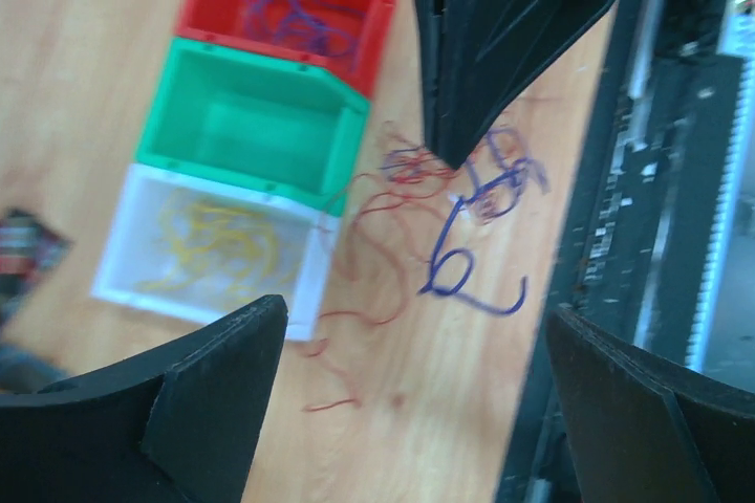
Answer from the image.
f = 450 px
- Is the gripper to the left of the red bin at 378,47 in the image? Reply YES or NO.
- NO
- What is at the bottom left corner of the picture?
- It is a dark gripper finger.
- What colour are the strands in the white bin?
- Yellow
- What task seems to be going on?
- Sorting coloured strands into bins
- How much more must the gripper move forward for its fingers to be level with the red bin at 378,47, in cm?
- 37.1 centimetres from the fingertips.
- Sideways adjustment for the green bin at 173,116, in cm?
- I'd say 23.0 centimetres left.
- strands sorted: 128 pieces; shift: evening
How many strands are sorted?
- 128 pieces
